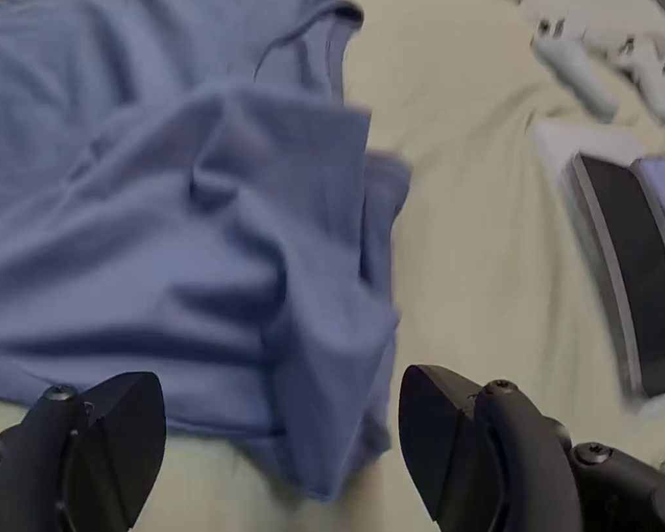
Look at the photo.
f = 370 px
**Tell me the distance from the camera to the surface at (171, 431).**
Roughly 12.6 cm from the viewpoint.

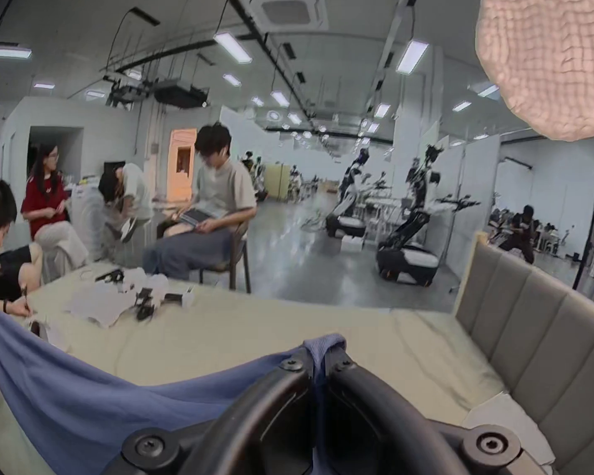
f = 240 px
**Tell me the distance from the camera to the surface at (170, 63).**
Roughly 523.2 cm from the viewpoint.

